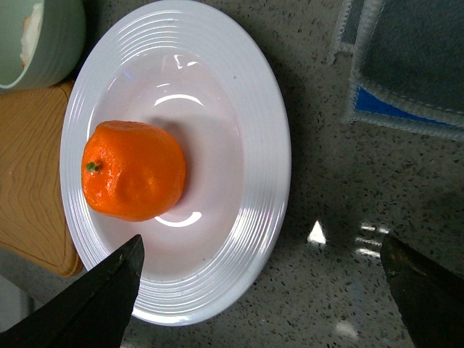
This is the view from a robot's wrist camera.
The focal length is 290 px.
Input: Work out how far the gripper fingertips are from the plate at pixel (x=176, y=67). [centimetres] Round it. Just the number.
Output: 15
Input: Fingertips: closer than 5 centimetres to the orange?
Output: no
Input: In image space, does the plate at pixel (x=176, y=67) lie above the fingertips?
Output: yes
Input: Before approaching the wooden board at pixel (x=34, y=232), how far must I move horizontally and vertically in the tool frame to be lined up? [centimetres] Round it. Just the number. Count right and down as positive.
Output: (-24, 15)
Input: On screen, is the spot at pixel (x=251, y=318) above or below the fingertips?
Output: below
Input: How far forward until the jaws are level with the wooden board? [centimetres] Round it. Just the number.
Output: 18
